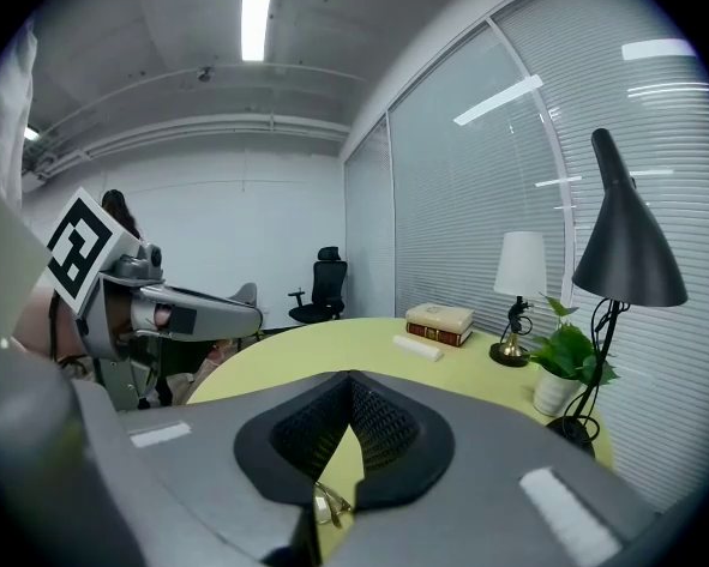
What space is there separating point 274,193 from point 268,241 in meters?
0.671

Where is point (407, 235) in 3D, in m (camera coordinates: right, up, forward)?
(0.387, 0.350, 1.269)

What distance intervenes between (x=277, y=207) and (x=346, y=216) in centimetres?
93.7

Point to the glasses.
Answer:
(330, 504)

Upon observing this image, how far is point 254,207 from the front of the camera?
2099 millimetres

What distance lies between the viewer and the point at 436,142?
892 mm

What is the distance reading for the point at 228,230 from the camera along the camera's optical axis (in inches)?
78.98

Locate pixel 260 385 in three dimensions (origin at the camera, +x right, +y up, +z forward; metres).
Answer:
(-0.229, -0.254, 0.384)

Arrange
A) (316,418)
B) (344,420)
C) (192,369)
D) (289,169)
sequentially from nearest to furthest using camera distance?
(316,418)
(344,420)
(192,369)
(289,169)

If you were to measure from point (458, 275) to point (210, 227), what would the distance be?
2721mm

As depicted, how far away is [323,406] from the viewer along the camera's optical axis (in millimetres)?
76

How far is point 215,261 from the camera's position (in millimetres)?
1974

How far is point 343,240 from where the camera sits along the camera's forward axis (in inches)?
99.29

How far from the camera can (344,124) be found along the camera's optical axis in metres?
2.107

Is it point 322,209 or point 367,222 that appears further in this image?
point 322,209

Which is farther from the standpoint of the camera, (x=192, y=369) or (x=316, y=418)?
(x=192, y=369)

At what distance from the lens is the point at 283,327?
7.773 feet

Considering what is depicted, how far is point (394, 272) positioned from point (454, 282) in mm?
581
